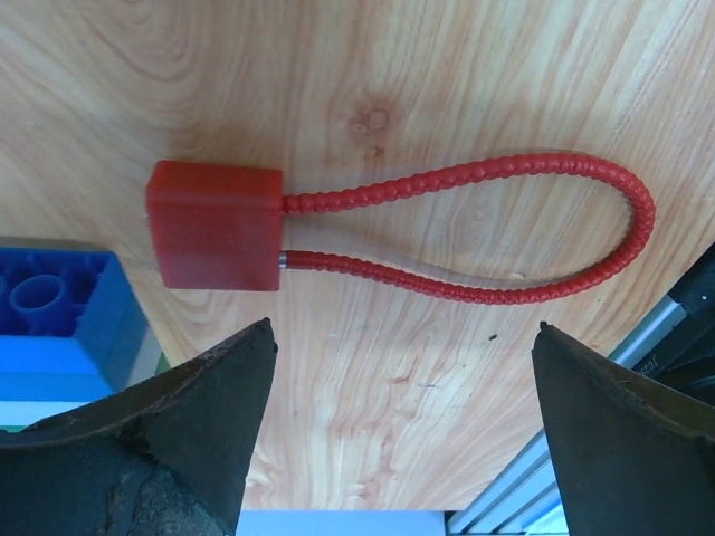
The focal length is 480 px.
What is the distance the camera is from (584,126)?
4.54 inches

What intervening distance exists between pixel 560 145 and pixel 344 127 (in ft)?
0.181

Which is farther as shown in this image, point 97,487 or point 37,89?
point 37,89

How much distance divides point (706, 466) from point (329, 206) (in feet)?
0.318

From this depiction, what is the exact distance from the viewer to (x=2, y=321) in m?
0.145

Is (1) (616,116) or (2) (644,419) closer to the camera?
(2) (644,419)

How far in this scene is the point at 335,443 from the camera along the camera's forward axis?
27.5 centimetres

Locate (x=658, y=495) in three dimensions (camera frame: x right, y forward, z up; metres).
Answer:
(0.047, 0.070, -0.036)

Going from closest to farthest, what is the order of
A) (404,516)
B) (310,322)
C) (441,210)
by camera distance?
1. (441,210)
2. (310,322)
3. (404,516)

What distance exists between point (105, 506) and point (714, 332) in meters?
0.205

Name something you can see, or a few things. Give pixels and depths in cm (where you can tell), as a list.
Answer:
- studded blue brick (16, 318): 14.6 cm
- red cable lock (216, 227)

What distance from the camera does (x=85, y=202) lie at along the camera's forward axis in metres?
0.142

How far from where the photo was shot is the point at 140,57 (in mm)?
109

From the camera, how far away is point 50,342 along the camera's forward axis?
13.8cm

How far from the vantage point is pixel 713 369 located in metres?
0.179

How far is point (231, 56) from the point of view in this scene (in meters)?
0.108

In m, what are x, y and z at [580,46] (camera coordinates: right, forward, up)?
(0.049, 0.101, 0.049)

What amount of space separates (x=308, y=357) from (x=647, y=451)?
146mm
